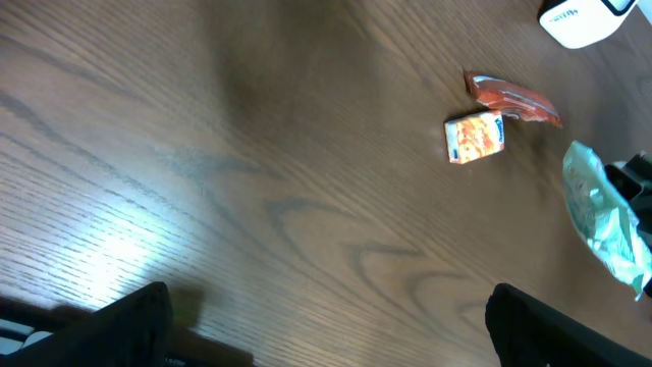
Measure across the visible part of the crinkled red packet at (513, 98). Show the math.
Real size ≈ 4.5 cm
Edges: (507, 116), (518, 86)
Size in pixels = √((518 − 507)² + (116 − 86)²) = 32 px
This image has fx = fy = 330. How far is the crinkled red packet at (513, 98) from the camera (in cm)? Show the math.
Distance from the camera = focal length × real size ÷ size in pixels = 330 × 4.5 ÷ 32 = 46.4 cm
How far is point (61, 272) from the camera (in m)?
0.289
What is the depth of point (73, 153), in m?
0.282
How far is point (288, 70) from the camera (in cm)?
34.1
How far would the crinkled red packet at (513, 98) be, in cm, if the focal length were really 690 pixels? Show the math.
Distance from the camera = focal length × real size ÷ size in pixels = 690 × 4.5 ÷ 32 = 97.0 cm
